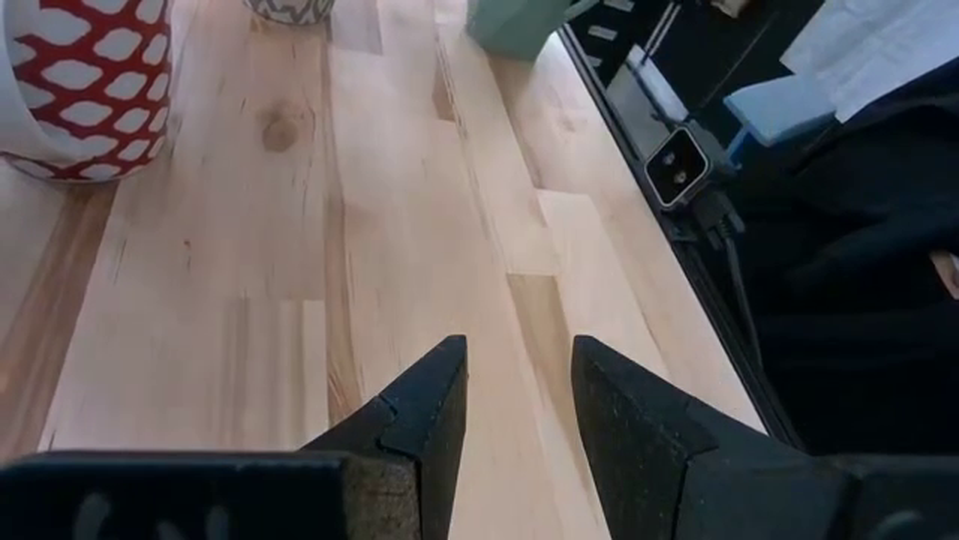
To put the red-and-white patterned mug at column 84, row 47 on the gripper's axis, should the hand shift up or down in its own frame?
up
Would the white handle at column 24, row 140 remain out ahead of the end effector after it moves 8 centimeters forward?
No.
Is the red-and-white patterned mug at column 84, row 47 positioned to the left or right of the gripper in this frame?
left
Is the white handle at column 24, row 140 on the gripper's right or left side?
left
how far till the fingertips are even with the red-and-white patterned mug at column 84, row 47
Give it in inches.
3.1
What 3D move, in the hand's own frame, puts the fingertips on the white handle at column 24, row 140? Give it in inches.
left 6.1, up 1.7 and forward 2.4
